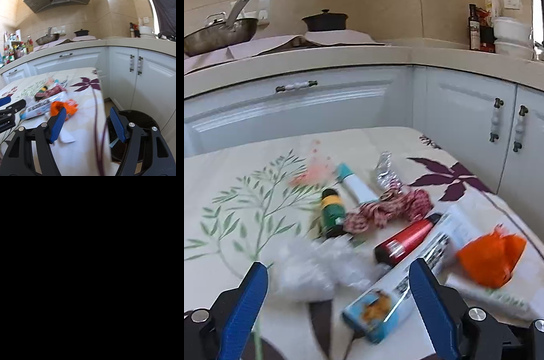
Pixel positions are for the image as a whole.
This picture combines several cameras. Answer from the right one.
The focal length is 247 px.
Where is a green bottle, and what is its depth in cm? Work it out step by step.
Pixel: (332, 213)
Edges: (321, 213), (346, 212)
Size in the image = sqrt((346 - 321)^2 + (213 - 212)^2) = 25 px
Physical size: about 2.2 cm
Distance = focal length * physical size / size in the image = 247 * 2.2 / 25 = 21.7 cm
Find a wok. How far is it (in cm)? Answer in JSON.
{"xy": [218, 36], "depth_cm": 59.6}
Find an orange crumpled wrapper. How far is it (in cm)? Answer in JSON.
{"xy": [491, 259], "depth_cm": 13.8}
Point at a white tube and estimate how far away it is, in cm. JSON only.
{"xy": [354, 184], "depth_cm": 27.8}
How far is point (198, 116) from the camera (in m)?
0.56
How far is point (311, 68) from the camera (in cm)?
60.2
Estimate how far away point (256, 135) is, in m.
0.65
